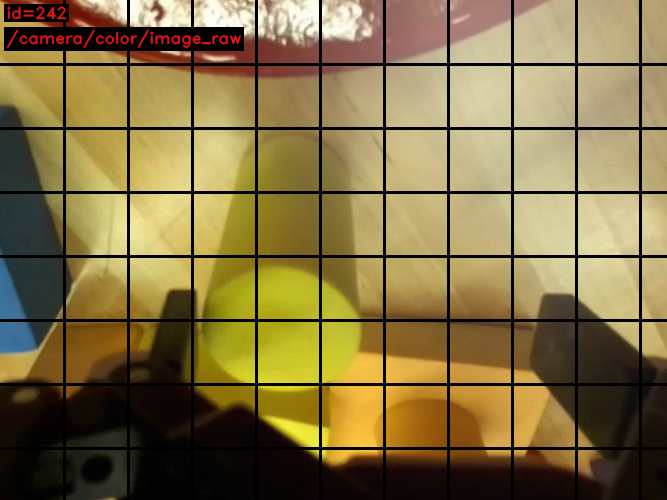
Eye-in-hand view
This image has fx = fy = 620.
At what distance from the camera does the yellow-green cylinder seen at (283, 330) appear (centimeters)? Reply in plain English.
Close to 14.4 cm.
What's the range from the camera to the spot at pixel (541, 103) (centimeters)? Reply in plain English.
Close to 19.4 cm.
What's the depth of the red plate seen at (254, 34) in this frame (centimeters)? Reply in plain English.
The camera is 15.7 cm from the red plate seen at (254, 34).
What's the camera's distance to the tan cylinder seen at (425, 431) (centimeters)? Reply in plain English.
About 22.0 cm from the camera.
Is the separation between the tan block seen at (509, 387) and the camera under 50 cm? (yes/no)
Yes.
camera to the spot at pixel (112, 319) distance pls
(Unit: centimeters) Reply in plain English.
The spot at pixel (112, 319) sits about 24.1 cm away.
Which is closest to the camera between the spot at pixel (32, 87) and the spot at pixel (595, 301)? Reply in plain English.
The nearer one is the spot at pixel (32, 87).
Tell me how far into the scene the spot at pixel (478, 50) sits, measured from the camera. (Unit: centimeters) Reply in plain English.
It's roughly 18.5 cm from the lens.
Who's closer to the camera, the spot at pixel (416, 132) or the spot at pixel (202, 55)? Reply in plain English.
The spot at pixel (202, 55) is nearer the lens.
